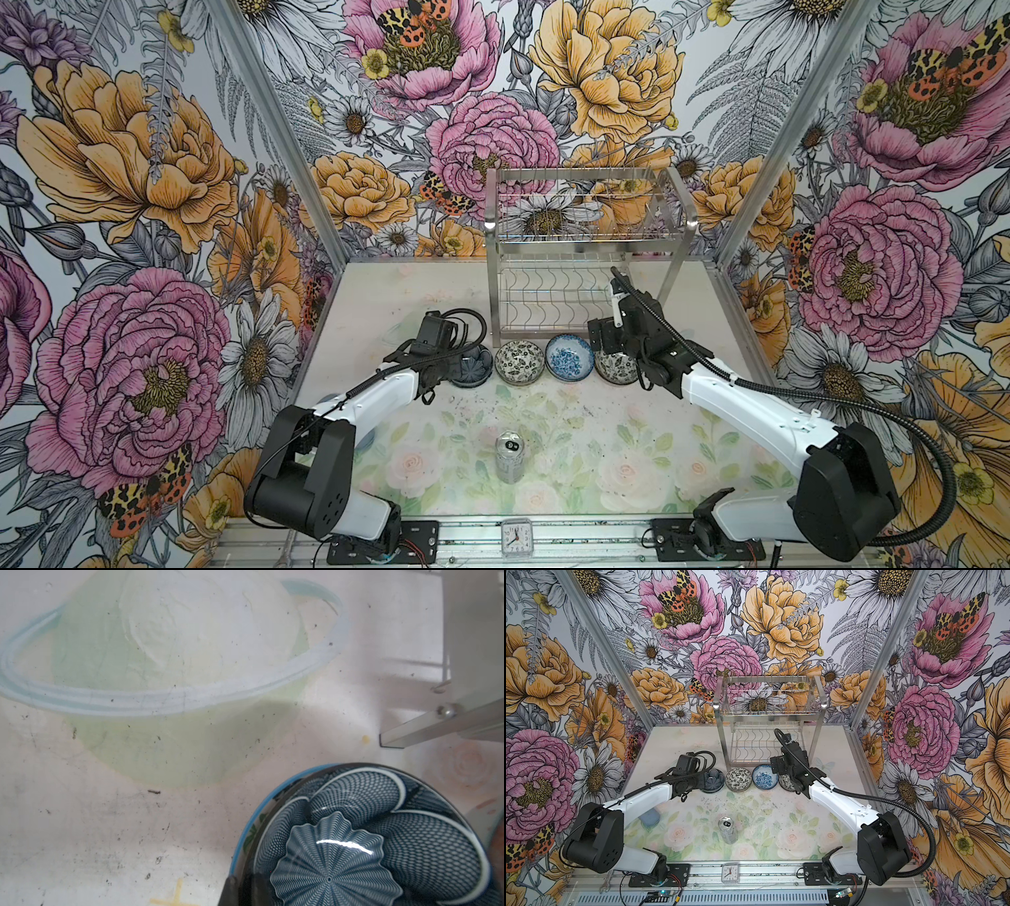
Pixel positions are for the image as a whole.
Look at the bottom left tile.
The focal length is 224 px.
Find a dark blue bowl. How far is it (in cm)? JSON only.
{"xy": [365, 864], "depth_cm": 13.7}
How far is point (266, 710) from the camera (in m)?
0.17
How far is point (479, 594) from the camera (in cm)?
12.7
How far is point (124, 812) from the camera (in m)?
0.15
